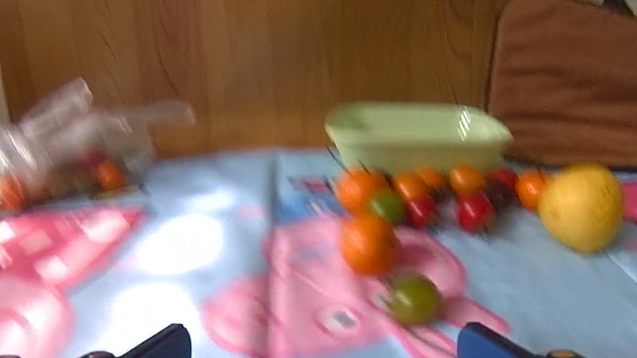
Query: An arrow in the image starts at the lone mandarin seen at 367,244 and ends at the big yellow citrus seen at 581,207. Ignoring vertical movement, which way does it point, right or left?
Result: right
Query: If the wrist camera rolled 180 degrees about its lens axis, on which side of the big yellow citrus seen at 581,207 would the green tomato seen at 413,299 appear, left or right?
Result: right
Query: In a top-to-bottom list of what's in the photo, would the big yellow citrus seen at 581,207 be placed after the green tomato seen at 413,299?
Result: no
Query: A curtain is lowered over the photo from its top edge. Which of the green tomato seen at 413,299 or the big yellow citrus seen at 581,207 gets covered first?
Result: the big yellow citrus
